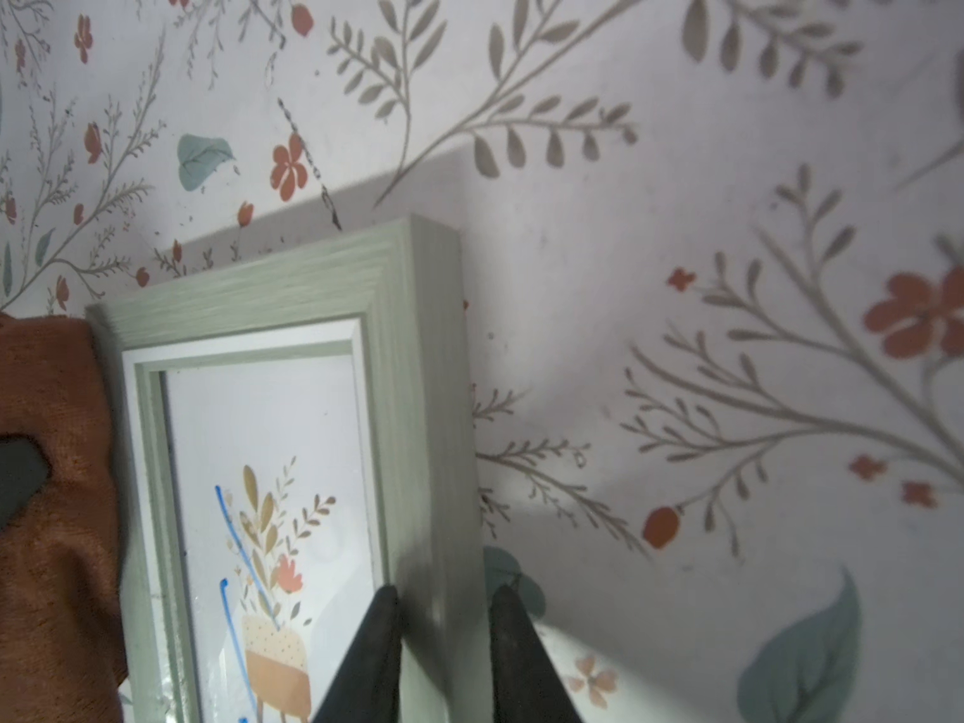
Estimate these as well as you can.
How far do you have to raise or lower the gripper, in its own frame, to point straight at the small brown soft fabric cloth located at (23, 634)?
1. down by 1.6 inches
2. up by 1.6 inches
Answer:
1
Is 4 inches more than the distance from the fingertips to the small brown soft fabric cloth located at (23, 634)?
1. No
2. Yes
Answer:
1
